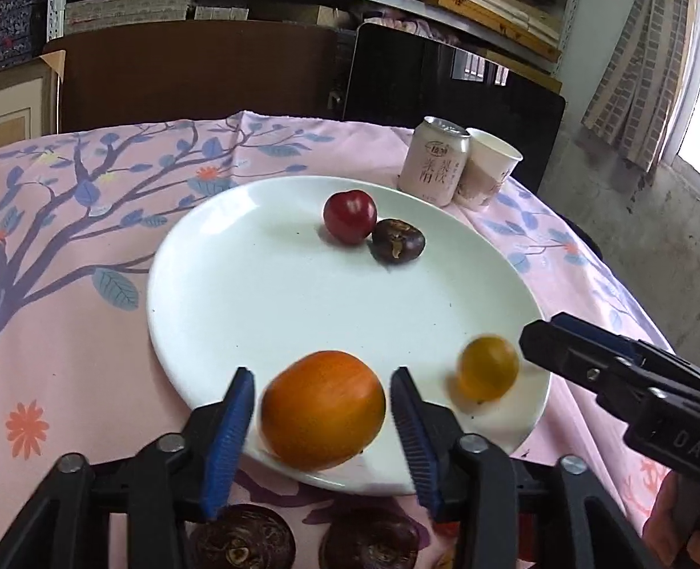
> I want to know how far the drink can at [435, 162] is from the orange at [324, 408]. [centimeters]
~31.0 centimeters
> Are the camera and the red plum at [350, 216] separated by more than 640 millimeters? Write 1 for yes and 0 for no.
0
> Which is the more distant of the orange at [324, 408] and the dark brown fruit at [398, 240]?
the dark brown fruit
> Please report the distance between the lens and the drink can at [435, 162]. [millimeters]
~346 millimeters
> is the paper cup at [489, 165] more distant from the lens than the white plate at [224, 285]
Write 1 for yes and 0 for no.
1
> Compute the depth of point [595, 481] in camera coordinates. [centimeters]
~5.8 centimeters
